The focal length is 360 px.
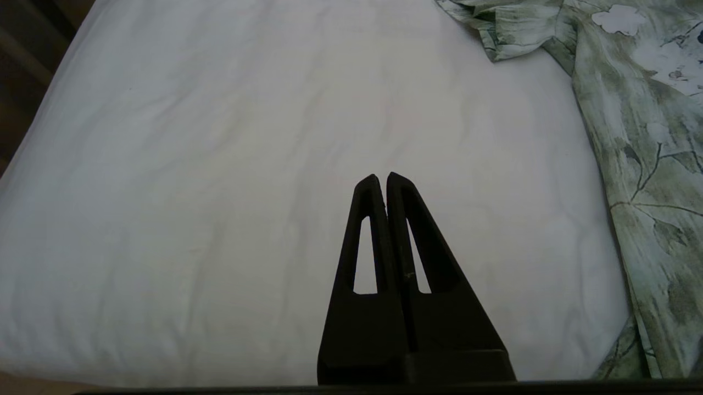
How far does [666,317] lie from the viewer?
212mm

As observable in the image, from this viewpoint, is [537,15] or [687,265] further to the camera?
[537,15]

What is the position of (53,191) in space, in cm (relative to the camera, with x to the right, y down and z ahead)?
(-26.3, -1.0, 31.3)

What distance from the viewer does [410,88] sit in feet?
1.072

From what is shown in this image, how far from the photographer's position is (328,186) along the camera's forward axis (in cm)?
28.6

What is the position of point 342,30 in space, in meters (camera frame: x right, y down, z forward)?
(-0.009, -0.181, 0.376)

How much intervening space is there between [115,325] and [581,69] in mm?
414

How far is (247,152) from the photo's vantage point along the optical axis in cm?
31.1

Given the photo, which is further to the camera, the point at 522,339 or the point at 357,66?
the point at 357,66

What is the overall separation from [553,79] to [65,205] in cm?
44.0

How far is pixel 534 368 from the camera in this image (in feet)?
0.745

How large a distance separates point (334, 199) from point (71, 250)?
0.714 feet

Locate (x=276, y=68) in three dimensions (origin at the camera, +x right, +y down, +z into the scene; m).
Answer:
(-0.075, -0.135, 0.357)

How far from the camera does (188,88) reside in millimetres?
355

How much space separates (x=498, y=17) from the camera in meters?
0.330

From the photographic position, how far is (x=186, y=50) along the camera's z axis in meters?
0.382

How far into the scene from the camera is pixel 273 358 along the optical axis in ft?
0.794

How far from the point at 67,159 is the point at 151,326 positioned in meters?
0.188

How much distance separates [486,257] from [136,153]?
12.25 inches

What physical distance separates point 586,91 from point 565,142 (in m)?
0.044

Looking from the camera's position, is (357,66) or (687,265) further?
(357,66)
